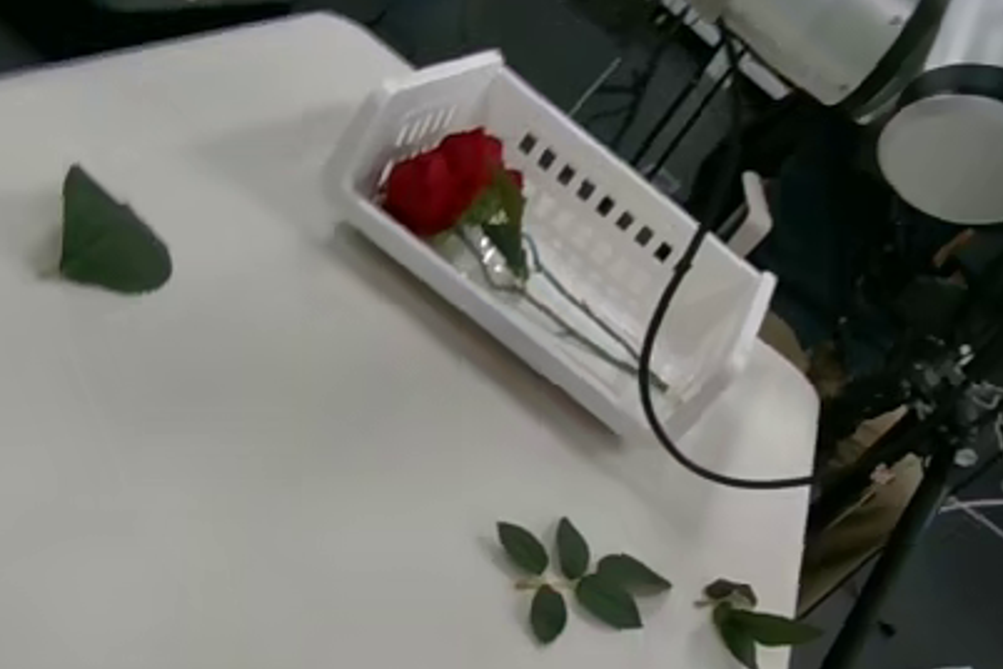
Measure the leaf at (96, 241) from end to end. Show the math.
Real span ≈ 7.0 cm
Endpoints: (63, 215), (155, 288)
Span in pixels = √((155 - 63)² + (288 - 215)²) = 117 px
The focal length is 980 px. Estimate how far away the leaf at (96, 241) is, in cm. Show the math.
Depth = focal length × real span / span in pixels = 980 × 7.0 / 117 = 58.6 cm
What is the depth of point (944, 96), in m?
0.409
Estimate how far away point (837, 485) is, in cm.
132.8
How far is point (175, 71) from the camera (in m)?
0.844
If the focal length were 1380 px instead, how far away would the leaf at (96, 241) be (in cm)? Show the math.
Depth = focal length × real span / span in pixels = 1380 × 7.0 / 117 = 82.6 cm
